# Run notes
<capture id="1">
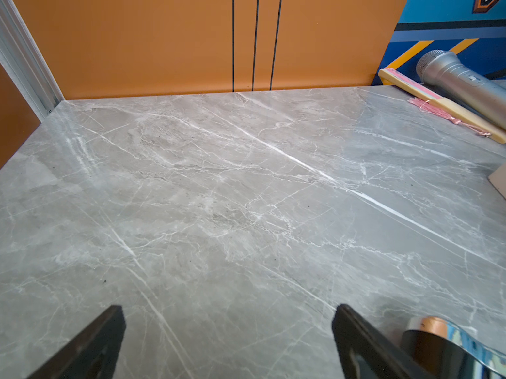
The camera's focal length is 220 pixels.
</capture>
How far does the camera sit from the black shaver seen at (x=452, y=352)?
The camera sees the black shaver seen at (x=452, y=352) at a depth of 4.5 inches.
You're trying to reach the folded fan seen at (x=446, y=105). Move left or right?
With the gripper as reference, the folded fan seen at (x=446, y=105) sits to the right.
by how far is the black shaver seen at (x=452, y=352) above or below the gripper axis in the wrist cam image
In the eye-in-hand camera, the up/down gap between the gripper's aim and the black shaver seen at (x=452, y=352) is 1.3 inches down.
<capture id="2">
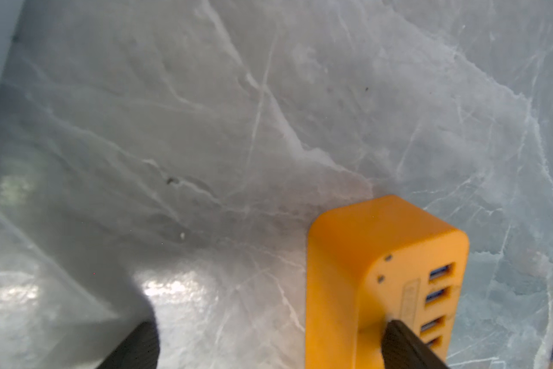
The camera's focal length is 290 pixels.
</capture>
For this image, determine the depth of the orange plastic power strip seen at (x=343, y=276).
From the viewpoint of this photo, the orange plastic power strip seen at (x=343, y=276) is 3.6 inches away.
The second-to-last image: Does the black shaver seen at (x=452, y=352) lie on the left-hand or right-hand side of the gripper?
To reach the black shaver seen at (x=452, y=352), the hand has to go right.
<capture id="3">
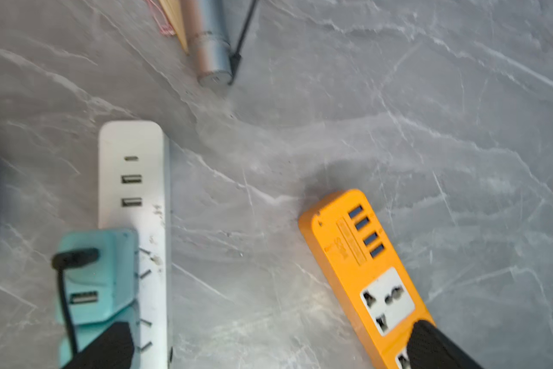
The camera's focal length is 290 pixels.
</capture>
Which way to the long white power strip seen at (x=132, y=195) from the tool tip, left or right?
Aligning the TCP with the long white power strip seen at (x=132, y=195) requires a shift to the left.
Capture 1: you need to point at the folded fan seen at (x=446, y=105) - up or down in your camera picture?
Pointing the TCP at the folded fan seen at (x=446, y=105) means moving it in the image up.
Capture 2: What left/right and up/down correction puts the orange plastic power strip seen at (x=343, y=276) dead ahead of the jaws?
The in-plane displacement between the gripper axis and the orange plastic power strip seen at (x=343, y=276) amounts to 0.9 inches right and 0.8 inches up.
